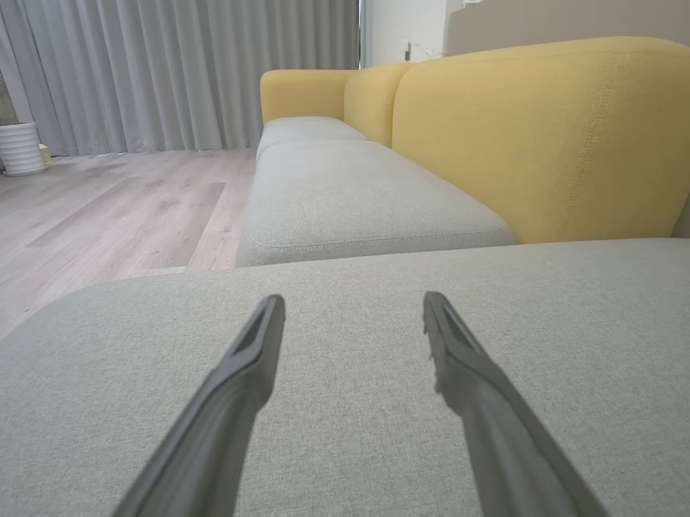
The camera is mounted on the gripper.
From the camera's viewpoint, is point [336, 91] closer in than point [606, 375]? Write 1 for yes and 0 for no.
0

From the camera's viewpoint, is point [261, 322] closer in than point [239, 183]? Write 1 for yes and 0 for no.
1

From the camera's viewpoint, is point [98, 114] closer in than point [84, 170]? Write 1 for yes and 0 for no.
0

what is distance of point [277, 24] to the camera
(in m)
3.25

